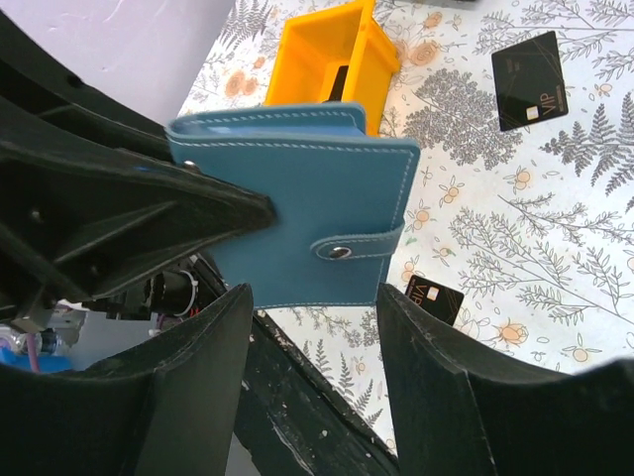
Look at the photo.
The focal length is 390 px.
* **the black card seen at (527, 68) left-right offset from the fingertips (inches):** 7.6 to the right
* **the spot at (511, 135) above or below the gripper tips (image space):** above
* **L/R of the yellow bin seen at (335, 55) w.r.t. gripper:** right
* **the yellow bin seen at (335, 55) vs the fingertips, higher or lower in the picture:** higher
